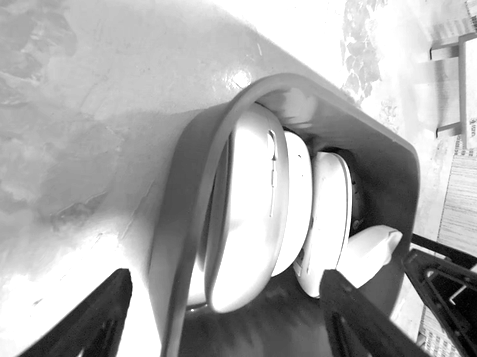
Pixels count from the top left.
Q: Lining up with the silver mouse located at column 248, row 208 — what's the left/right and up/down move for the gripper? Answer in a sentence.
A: I'd say 0.9 centimetres to the right and 1.5 centimetres up.
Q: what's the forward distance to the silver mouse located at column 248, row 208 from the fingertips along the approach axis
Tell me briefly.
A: About 2.6 centimetres, forward only.
